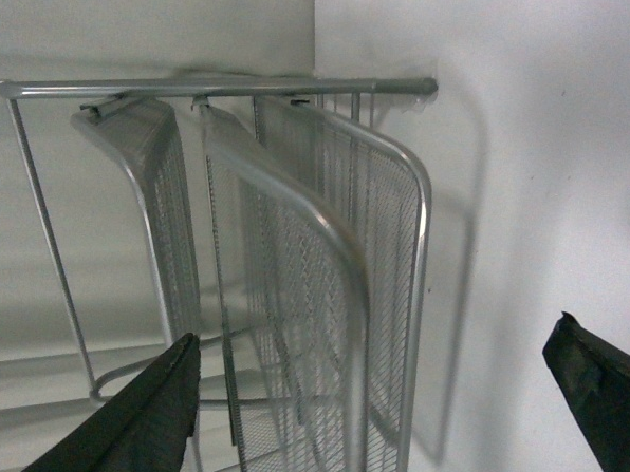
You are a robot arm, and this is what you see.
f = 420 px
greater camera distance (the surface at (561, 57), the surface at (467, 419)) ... the surface at (467, 419)
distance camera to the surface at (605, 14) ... 141 millimetres
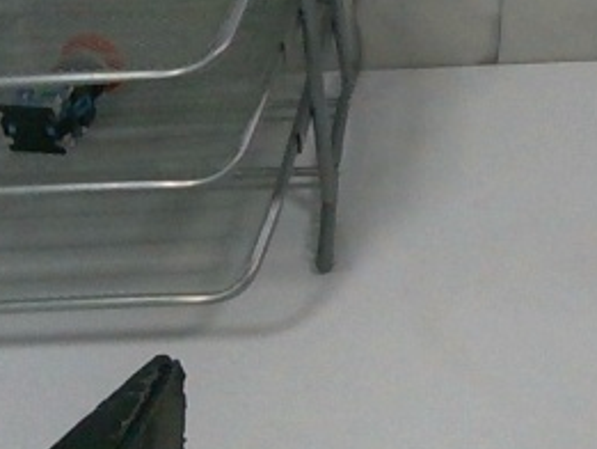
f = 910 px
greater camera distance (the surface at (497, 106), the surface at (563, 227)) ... the surface at (497, 106)
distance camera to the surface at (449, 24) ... 715 millimetres
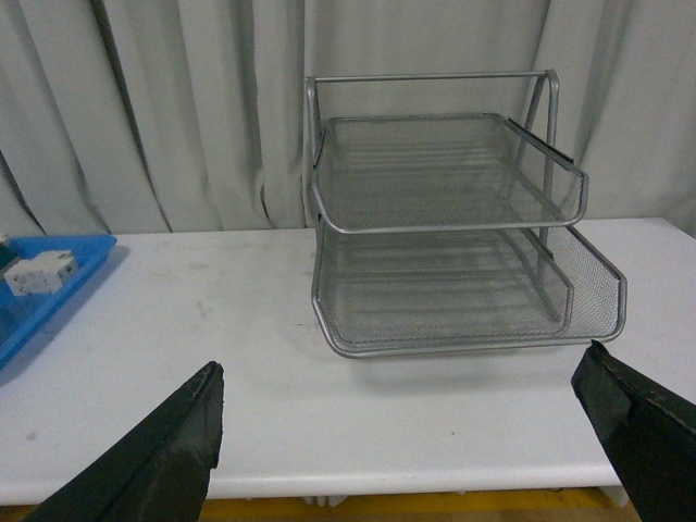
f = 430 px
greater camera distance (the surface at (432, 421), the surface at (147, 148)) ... the surface at (147, 148)
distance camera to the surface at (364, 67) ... 613 millimetres
